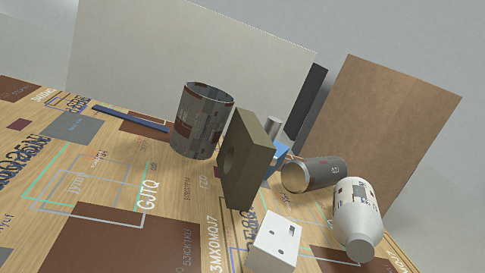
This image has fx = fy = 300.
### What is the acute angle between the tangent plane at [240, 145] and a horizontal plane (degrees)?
90 deg

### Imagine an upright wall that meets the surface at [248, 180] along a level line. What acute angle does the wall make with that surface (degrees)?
0 deg

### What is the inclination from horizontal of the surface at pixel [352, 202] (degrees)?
38 deg

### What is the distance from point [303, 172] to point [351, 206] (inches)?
4 in

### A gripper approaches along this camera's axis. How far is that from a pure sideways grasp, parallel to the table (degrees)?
20 deg

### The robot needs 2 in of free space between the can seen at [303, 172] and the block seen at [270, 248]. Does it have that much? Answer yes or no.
Yes

